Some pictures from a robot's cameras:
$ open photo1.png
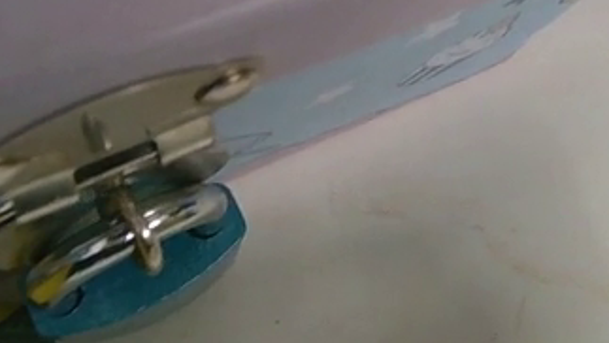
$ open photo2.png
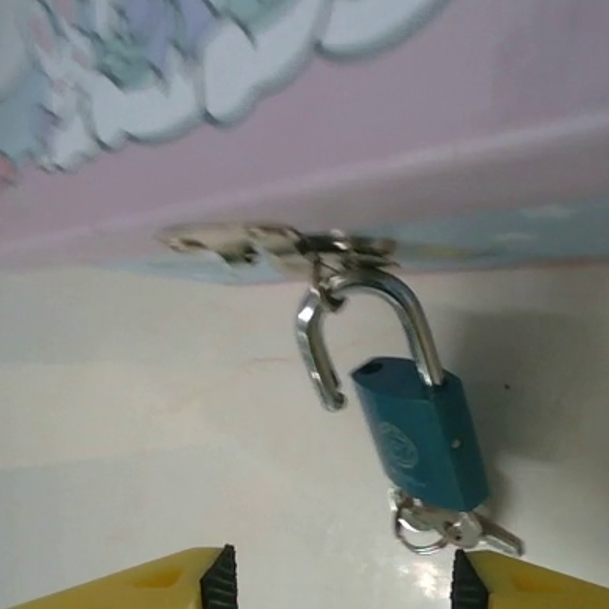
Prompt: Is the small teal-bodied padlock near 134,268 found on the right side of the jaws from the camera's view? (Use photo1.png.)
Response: No.

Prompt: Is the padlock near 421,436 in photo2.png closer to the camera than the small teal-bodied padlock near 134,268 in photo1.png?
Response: No.

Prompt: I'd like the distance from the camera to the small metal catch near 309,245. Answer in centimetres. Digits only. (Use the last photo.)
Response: 8.5

